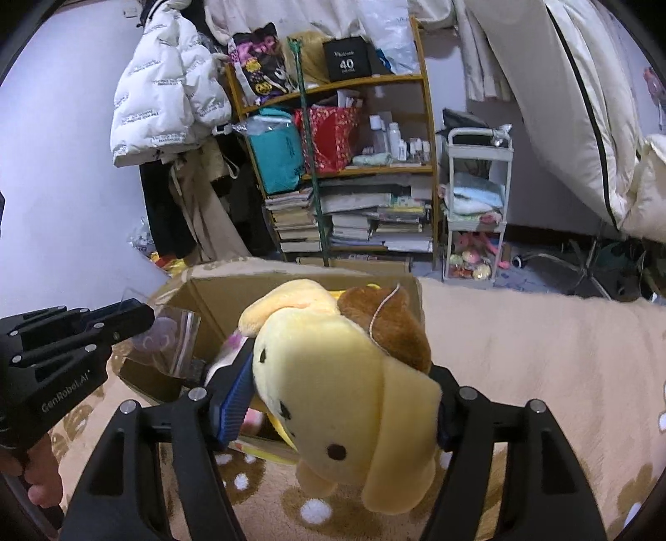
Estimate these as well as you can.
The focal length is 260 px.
Seen from the camera, the surface at (427, 402) lies at a depth of 7.0 cm.
Seen from the camera, the surface at (125, 160) lies at a depth of 54.7 cm.
Seen from the camera, the surface at (376, 229) lies at a depth of 101.7 cm.
Seen from the camera, the surface at (261, 164) lies at a depth of 86.5 cm.
Seen from the camera, the surface at (111, 298) lies at a depth of 86.7 cm.
Seen from the camera, the surface at (126, 363) lies at a depth of 16.6 cm.
From the viewpoint of this photo, the surface at (229, 313) is 28.0 cm away.
The direct distance between the surface at (229, 313) and the surface at (125, 160) works out to 71.8 cm.
